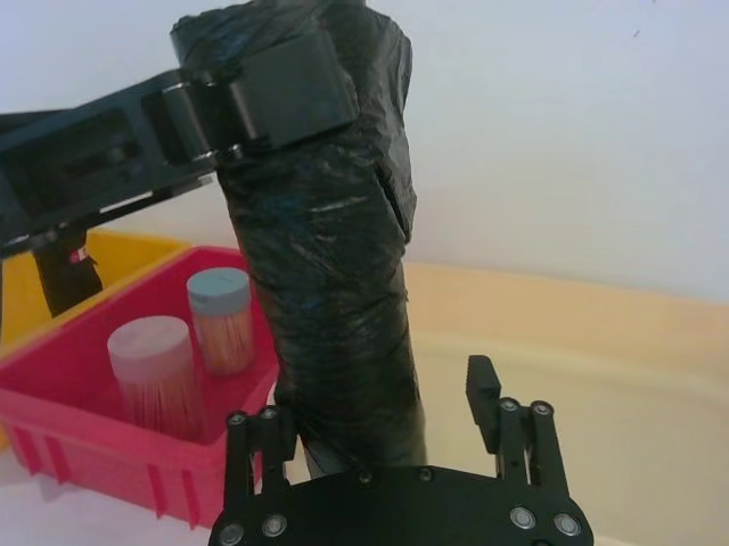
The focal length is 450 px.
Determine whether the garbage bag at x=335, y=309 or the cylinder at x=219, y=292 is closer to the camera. The garbage bag is the nearer one.
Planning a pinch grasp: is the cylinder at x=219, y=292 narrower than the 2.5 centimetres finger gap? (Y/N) N
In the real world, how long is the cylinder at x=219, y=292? 9.1 centimetres, roughly.
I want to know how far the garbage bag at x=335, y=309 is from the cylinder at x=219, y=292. Straight line: 23.8 centimetres.
